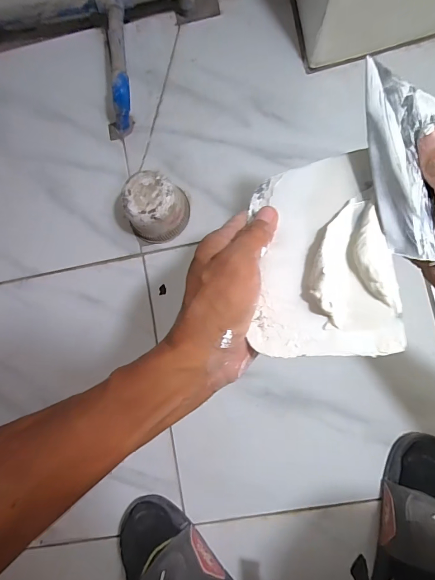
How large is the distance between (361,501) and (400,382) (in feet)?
0.556

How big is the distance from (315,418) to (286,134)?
1.373ft

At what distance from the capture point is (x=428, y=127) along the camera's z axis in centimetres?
23.6

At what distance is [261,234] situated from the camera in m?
0.226

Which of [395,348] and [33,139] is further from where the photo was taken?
[33,139]

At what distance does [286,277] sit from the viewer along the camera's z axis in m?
0.226

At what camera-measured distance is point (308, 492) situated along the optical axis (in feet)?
1.555

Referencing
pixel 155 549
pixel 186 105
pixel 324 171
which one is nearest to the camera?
pixel 324 171

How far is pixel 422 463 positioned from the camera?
0.426m

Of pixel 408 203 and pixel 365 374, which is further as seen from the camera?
pixel 365 374

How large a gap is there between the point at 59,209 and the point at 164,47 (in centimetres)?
30.9

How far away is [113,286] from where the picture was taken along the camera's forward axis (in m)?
0.529

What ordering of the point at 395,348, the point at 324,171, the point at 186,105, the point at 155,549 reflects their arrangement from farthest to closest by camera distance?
1. the point at 186,105
2. the point at 155,549
3. the point at 324,171
4. the point at 395,348

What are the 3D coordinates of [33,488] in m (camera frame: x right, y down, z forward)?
(-0.095, 0.102, 0.176)

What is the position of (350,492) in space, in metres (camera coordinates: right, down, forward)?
(0.180, 0.274, 0.463)

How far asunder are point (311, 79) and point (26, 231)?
50.3 centimetres

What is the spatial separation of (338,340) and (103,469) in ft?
0.505

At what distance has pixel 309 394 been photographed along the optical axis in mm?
482

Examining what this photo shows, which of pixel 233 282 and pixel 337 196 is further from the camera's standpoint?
pixel 337 196

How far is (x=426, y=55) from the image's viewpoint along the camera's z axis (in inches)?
19.46

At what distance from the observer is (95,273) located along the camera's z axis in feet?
1.761

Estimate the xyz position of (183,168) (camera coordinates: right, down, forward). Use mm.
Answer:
(-53, -189, 530)

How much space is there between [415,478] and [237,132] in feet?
1.733
